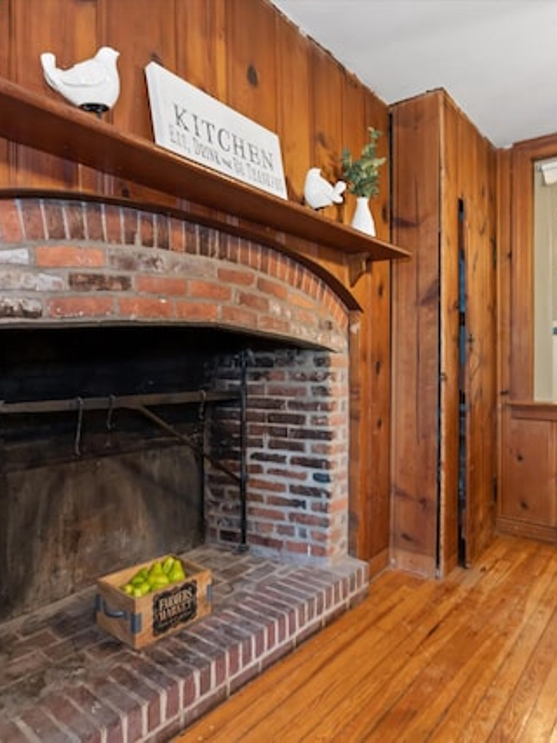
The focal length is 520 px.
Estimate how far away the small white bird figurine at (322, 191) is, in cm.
198.9
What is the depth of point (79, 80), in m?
1.21
